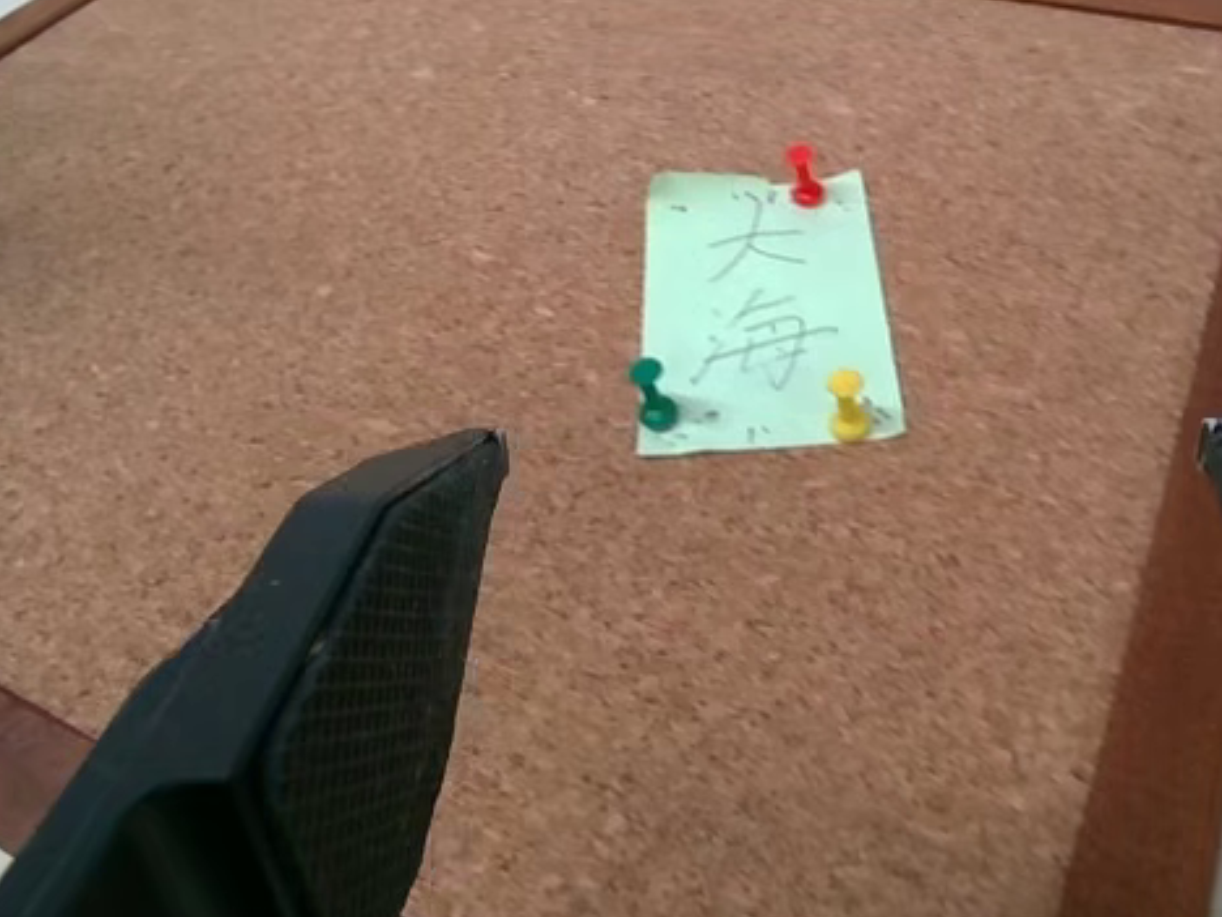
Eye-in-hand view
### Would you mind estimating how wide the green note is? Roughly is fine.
5 cm

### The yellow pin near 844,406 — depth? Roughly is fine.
18 cm

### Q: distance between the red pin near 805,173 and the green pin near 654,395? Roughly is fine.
7 cm

